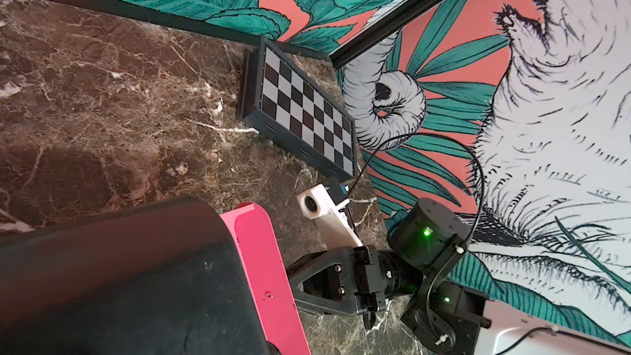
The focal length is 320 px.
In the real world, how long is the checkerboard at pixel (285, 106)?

0.252 meters.

